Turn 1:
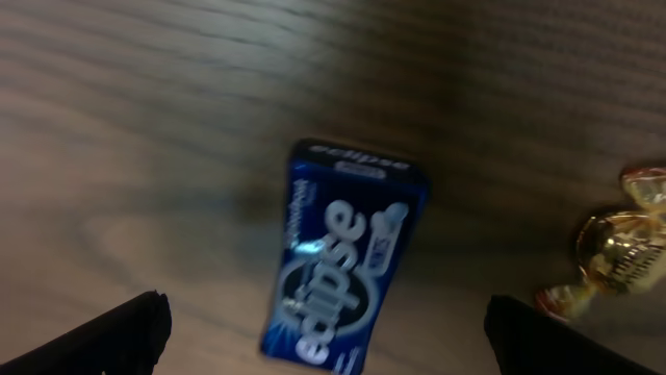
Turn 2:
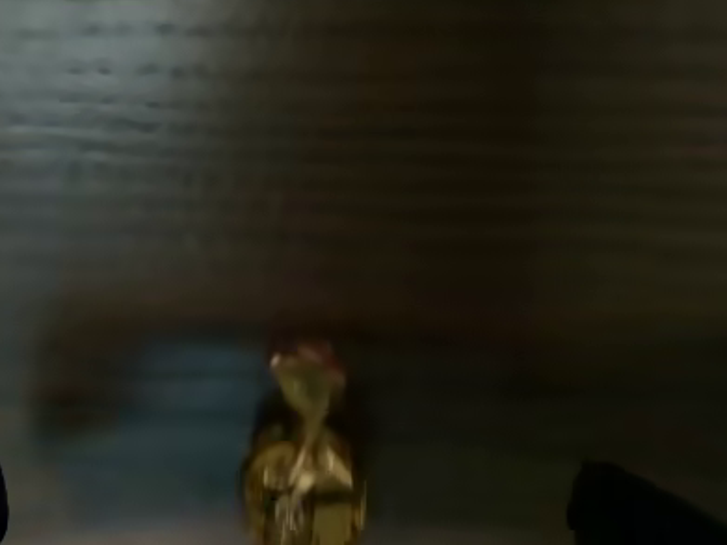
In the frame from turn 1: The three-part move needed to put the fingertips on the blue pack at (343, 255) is 0.00 meters right, 0.01 meters up and 0.01 meters forward.
